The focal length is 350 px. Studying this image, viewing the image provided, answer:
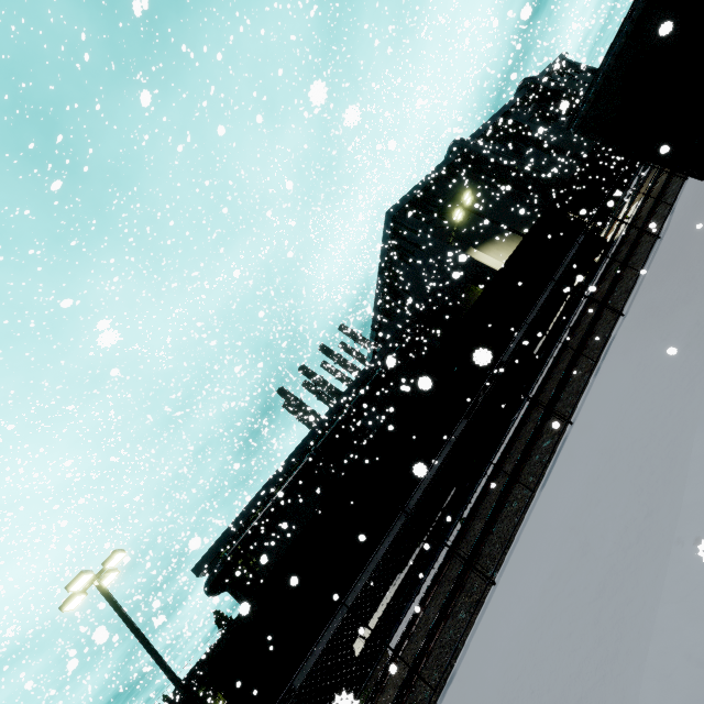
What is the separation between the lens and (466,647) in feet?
21.0

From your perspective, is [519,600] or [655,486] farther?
[519,600]

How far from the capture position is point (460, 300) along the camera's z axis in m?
29.4

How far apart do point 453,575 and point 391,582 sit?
322cm

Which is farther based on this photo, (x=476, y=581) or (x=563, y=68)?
(x=563, y=68)

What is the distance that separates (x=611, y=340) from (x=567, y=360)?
2.57m

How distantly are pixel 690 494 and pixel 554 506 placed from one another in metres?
3.36

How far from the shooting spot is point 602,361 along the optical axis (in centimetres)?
942

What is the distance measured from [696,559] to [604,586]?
73.8 inches

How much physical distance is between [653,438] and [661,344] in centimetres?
250

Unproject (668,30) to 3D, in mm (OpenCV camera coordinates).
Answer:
(3459, -3519, 3850)

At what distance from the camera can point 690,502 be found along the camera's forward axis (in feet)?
11.8

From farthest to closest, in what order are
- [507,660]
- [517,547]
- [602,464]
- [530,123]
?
1. [530,123]
2. [517,547]
3. [602,464]
4. [507,660]

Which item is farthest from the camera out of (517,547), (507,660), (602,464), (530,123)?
(530,123)

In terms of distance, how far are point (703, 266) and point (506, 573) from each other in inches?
325

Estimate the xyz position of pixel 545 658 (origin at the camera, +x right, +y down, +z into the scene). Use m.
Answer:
(2.48, 3.93, 4.52)

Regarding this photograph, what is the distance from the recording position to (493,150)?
33969mm

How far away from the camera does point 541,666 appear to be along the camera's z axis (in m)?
4.48

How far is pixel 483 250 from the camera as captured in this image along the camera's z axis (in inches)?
1180

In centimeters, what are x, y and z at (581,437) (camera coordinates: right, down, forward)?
(494, 183, 757)

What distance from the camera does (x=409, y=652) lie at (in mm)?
8414

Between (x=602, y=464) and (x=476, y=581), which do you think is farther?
(x=476, y=581)

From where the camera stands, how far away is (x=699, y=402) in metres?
5.30
